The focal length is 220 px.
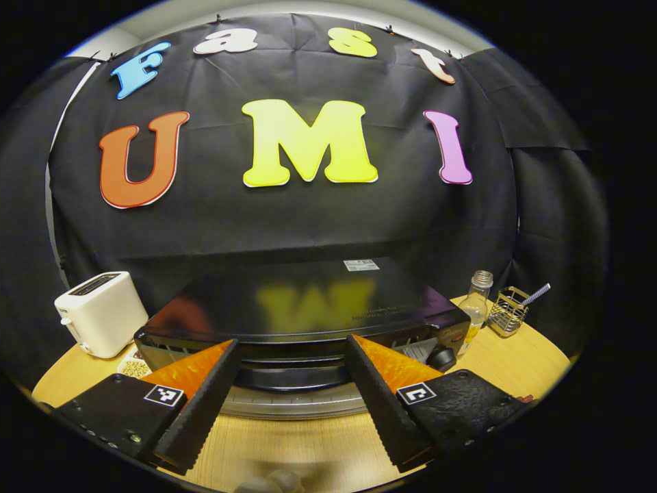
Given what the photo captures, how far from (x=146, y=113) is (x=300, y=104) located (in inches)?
17.11

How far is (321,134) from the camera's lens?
0.477m

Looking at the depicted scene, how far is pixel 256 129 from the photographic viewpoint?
1.427ft

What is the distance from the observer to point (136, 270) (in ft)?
1.286

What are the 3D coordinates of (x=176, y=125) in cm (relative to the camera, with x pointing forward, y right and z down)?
(36.8, -36.3, -35.6)

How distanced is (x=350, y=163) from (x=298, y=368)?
500mm

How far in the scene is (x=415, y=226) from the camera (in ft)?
1.859

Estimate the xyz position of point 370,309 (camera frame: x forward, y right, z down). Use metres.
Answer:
(0.189, 0.040, 0.064)

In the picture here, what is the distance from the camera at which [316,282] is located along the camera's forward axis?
25.0 cm

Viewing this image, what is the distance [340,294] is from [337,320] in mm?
48

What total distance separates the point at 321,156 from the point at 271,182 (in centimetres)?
14.1

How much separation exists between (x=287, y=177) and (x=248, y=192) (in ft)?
0.325

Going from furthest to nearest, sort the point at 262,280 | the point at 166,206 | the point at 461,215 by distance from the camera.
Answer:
1. the point at 461,215
2. the point at 166,206
3. the point at 262,280

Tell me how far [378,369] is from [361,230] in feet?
1.489

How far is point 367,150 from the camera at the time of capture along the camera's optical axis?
509 millimetres

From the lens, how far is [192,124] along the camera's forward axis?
1.264 ft

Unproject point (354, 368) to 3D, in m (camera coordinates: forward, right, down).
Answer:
(0.118, 0.019, 0.086)

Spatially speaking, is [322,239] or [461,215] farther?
[461,215]

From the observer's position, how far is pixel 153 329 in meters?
0.133

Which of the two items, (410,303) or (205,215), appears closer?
(410,303)

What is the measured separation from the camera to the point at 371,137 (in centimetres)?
50.9

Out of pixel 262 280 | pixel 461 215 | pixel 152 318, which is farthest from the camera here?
pixel 461 215
